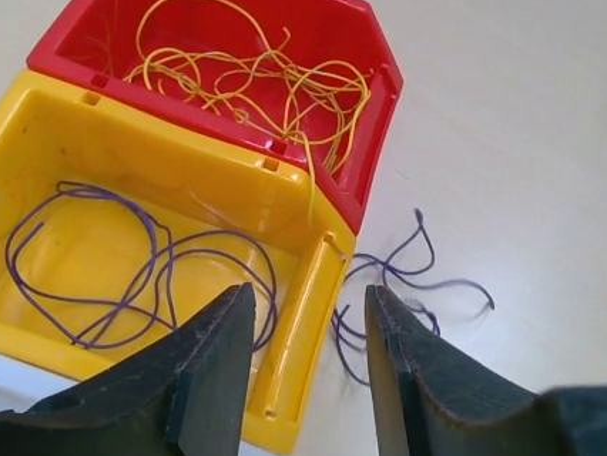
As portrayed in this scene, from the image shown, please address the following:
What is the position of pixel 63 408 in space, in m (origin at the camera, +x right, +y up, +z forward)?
(-0.030, -0.023, 0.071)

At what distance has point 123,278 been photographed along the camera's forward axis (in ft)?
0.989

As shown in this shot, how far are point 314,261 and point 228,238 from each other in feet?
0.208

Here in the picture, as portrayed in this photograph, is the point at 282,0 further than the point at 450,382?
Yes

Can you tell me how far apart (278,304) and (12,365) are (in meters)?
0.140

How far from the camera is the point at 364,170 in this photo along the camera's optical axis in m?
0.323

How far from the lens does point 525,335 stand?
1.114 feet

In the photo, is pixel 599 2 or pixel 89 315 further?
pixel 599 2

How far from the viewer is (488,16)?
0.444 meters

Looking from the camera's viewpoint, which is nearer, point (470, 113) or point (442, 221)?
point (442, 221)

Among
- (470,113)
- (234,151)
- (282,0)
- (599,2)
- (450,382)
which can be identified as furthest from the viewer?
(599,2)

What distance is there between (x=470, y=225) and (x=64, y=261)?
245 mm

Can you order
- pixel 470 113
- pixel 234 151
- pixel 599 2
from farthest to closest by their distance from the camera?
pixel 599 2, pixel 470 113, pixel 234 151

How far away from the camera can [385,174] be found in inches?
14.39

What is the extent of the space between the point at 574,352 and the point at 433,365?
0.294m

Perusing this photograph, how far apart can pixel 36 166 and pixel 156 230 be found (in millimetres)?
70

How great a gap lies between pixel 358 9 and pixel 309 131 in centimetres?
7.9

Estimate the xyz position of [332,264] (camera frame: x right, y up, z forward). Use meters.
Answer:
(0.015, -0.019, 0.289)

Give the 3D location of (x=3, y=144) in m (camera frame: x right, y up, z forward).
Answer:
(-0.130, 0.036, 0.247)

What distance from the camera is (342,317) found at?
322 mm

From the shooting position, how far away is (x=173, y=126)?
0.857 feet

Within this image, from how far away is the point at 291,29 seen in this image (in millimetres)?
333

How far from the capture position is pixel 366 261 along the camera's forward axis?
33.9 cm
